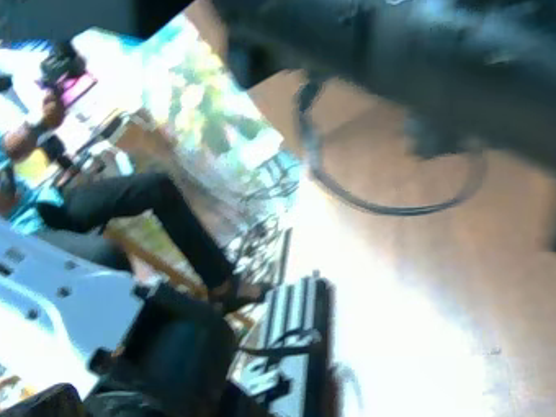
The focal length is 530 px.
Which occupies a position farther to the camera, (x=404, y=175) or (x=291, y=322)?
(x=404, y=175)

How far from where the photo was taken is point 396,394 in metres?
0.368

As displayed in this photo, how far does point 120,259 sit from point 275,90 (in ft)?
1.923

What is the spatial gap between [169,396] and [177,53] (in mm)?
2114

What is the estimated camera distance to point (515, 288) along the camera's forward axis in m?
0.367

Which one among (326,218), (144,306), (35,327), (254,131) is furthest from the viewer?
(254,131)

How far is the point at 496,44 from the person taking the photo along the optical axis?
4.18 inches

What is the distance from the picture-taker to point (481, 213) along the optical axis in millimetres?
454

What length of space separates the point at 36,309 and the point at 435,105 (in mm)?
234

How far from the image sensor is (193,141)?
2.438 metres

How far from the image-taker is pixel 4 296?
27.5cm

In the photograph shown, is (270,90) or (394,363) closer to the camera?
(394,363)

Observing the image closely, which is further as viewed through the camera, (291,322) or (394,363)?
(291,322)

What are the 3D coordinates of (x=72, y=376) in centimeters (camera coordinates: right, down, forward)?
(-10.4, 8.7, 28.4)

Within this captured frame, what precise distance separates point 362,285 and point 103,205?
108.0 centimetres

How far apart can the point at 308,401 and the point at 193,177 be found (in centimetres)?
203.8

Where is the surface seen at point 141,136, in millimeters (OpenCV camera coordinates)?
(-544, -290, 2261)

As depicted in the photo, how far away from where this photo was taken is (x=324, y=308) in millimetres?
487

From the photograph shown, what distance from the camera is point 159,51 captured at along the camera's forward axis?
223.6 centimetres

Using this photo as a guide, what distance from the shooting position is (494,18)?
105 millimetres

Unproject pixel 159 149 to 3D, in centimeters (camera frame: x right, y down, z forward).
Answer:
(-48.4, -24.3, 231.1)

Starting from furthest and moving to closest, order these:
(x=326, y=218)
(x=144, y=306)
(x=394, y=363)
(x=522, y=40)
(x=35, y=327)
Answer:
1. (x=326, y=218)
2. (x=394, y=363)
3. (x=144, y=306)
4. (x=35, y=327)
5. (x=522, y=40)

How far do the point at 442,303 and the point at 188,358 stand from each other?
0.690 feet
